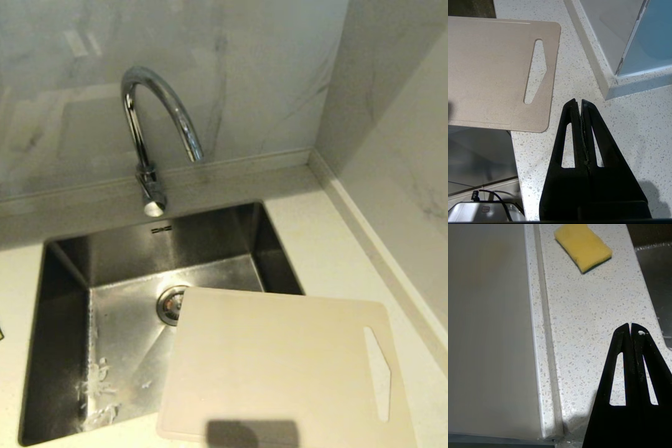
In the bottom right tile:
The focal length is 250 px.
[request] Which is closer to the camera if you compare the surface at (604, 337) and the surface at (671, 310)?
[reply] surface at (604, 337)
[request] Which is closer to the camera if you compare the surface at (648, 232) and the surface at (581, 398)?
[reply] surface at (581, 398)
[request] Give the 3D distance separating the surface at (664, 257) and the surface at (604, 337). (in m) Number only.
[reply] 0.448
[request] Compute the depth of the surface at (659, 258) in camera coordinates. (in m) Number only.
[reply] 0.661
